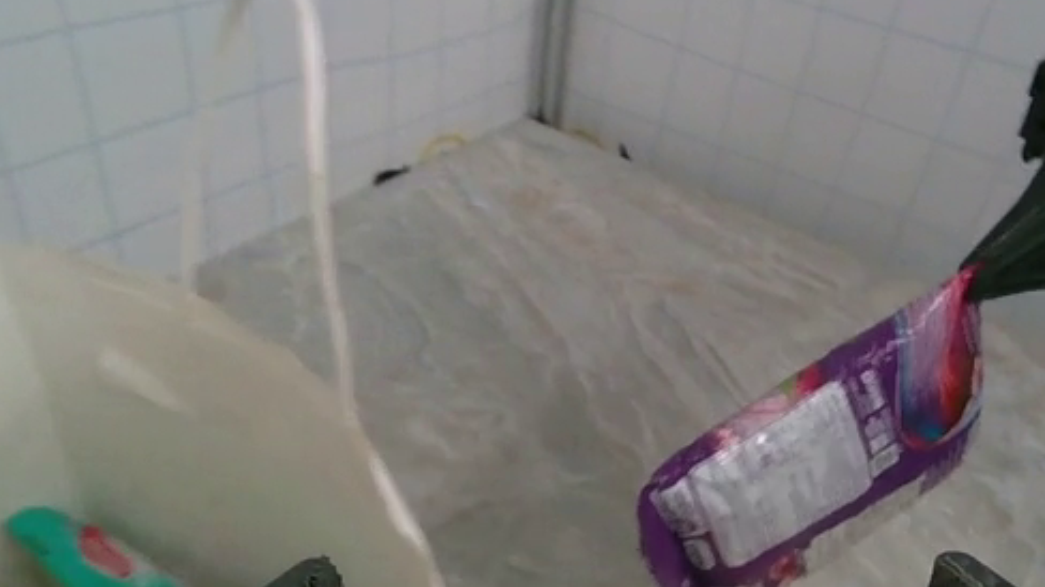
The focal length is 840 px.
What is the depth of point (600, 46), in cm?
96.5
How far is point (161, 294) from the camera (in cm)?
24.4
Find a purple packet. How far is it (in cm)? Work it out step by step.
Pixel: (819, 480)
Opposite edges: (655, 579), (980, 342)
Span in the image = sqrt((980 - 655)^2 + (579 - 342)^2) = 402 px
Actual span: about 14.7 cm
Distance = focal length * actual span / span in the image = 840 * 14.7 / 402 = 30.7 cm
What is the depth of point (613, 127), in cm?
100.7
